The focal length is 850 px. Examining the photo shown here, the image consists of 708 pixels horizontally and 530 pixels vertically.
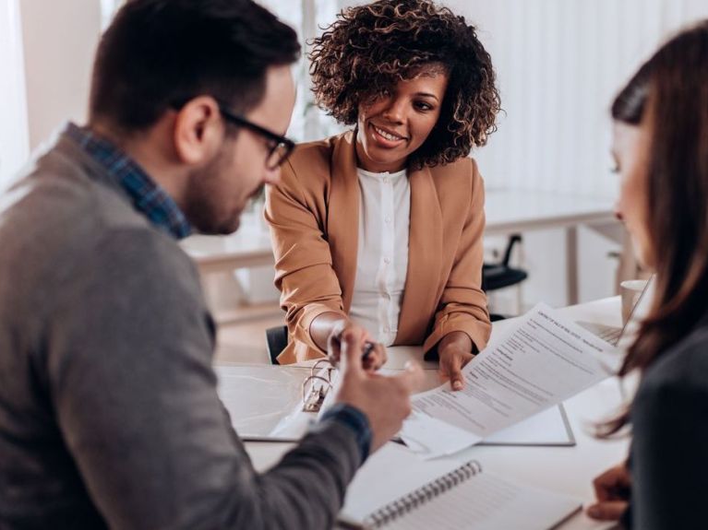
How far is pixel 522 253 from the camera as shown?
4591 millimetres

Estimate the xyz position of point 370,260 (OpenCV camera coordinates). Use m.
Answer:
(0.04, -0.01, 1.96)

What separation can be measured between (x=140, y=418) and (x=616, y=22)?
3661 mm

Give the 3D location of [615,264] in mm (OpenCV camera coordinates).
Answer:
(1294, -5, 4138)

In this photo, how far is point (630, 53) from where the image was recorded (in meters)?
3.83

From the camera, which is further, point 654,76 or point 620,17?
point 620,17

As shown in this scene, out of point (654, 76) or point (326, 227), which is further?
point (326, 227)

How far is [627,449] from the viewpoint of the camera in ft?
4.00

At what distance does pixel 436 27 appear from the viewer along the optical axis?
1875 millimetres

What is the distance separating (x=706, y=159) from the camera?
762mm

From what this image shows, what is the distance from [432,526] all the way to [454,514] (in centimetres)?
4

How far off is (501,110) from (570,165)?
2164mm

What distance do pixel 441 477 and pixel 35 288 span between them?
0.60 m

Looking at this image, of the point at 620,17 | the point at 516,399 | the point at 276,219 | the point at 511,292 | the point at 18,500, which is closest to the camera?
the point at 18,500

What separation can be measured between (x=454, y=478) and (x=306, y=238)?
866 mm

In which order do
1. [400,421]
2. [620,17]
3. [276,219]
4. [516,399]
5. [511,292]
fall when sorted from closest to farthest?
1. [400,421]
2. [516,399]
3. [276,219]
4. [620,17]
5. [511,292]

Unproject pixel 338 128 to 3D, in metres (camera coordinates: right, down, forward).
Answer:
(-0.08, -0.74, 4.57)

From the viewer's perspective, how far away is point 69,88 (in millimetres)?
3609

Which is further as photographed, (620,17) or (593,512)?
(620,17)

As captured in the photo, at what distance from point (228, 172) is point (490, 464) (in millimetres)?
569

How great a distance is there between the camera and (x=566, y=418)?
53.3 inches

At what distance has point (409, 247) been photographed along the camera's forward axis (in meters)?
1.94

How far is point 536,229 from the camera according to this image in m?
3.55
